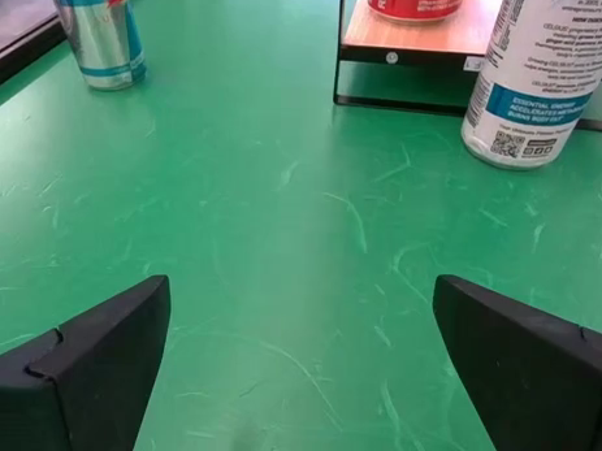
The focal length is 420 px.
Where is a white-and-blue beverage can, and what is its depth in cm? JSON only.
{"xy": [94, 3], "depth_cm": 29.4}
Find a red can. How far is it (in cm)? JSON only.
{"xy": [406, 1], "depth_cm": 28.7}
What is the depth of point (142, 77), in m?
0.352
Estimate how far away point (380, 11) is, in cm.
30.2
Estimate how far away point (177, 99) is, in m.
0.331
